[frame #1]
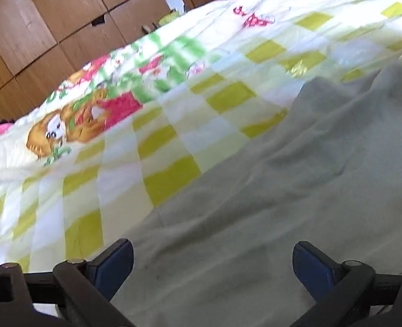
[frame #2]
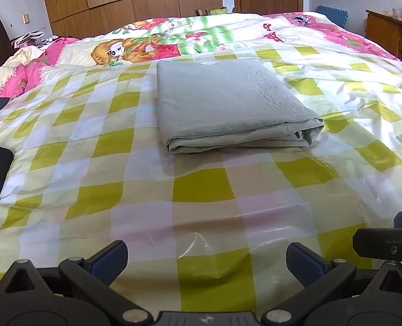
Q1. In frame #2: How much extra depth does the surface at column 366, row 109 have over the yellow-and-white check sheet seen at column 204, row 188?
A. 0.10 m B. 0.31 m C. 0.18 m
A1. A

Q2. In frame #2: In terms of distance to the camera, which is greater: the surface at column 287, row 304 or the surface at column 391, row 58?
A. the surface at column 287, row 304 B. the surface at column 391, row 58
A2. B

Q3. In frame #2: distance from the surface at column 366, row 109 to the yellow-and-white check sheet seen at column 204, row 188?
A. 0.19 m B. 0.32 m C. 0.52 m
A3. B

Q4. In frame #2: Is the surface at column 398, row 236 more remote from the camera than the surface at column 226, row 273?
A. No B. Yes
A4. A

